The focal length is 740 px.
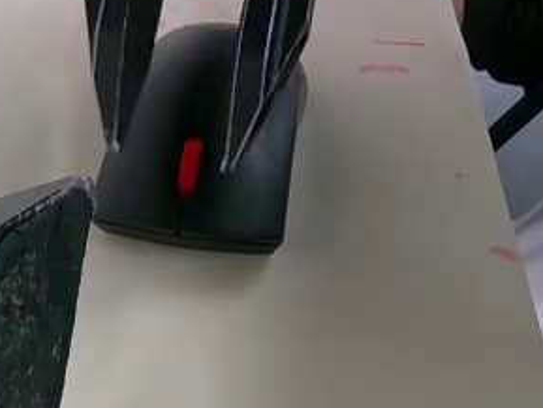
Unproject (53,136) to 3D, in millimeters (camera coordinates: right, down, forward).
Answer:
(-74, -23, 250)

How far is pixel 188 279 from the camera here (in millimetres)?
213

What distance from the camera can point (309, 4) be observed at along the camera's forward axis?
0.631 ft

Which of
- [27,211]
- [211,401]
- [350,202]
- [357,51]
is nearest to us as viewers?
[27,211]

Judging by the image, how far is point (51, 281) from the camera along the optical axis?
8.9 cm

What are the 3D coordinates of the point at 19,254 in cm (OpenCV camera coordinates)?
(-2.7, 0.5, 7.8)

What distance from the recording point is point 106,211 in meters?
0.217

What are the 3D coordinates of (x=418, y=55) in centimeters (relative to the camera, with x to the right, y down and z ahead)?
(6.0, -6.0, 29.3)

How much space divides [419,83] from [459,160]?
4.3 centimetres

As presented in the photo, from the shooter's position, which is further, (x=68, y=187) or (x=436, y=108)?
(x=436, y=108)

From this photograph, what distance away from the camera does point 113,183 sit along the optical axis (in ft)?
0.729

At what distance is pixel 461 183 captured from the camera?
0.243 meters

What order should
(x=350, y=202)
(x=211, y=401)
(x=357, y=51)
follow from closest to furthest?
(x=211, y=401) < (x=350, y=202) < (x=357, y=51)

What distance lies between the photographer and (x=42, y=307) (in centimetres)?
8.5

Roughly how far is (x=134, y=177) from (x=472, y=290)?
105mm

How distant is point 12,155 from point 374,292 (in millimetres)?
126

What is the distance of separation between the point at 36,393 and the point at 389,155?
0.606ft

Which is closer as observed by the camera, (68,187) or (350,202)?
(68,187)

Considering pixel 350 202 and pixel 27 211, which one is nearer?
pixel 27 211

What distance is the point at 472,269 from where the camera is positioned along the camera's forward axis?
218 millimetres

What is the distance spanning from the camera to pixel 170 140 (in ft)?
0.751

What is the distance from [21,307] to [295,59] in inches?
5.14

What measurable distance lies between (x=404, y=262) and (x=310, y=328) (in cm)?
3.7
